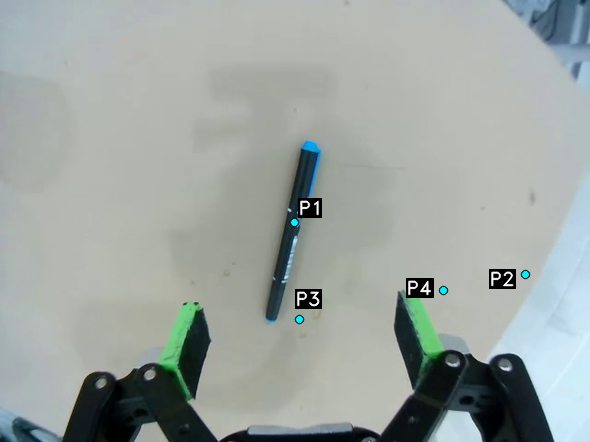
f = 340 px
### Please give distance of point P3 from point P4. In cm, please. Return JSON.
{"result_cm": 11.2}

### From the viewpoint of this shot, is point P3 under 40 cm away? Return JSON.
{"result": true}

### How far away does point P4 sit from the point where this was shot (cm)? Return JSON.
{"result_cm": 23.6}

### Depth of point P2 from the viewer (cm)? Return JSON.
{"result_cm": 23.3}

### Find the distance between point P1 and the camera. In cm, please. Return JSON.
{"result_cm": 20.2}

